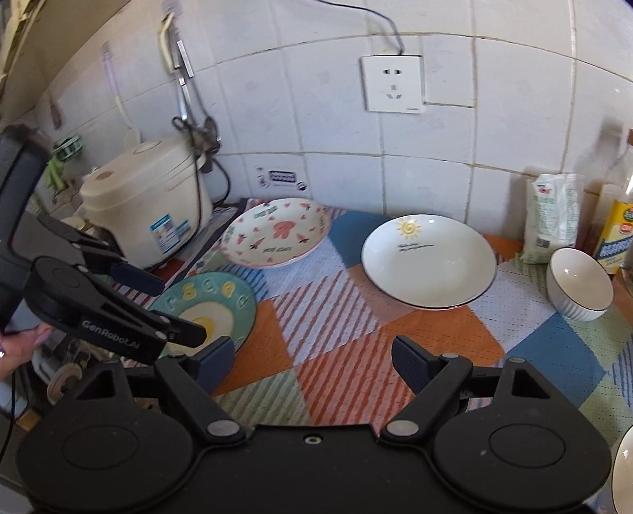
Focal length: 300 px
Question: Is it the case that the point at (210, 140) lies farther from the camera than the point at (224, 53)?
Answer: yes

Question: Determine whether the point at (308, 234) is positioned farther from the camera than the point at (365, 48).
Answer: yes

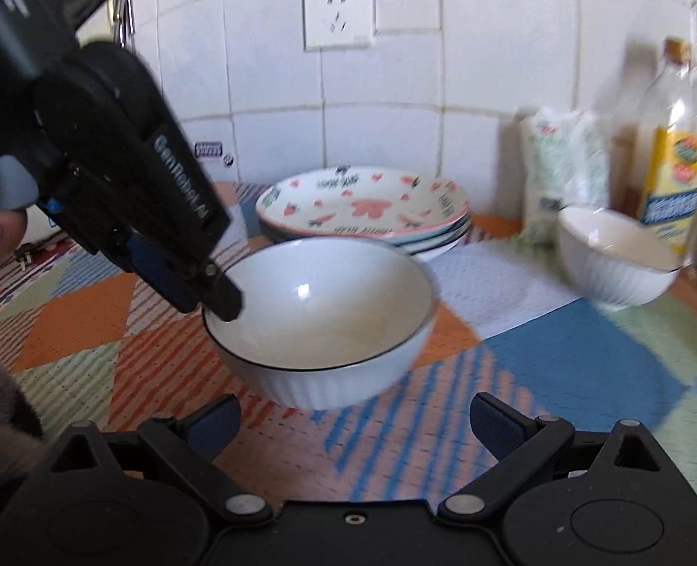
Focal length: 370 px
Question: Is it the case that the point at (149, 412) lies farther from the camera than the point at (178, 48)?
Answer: no

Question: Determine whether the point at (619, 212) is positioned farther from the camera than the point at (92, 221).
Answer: yes

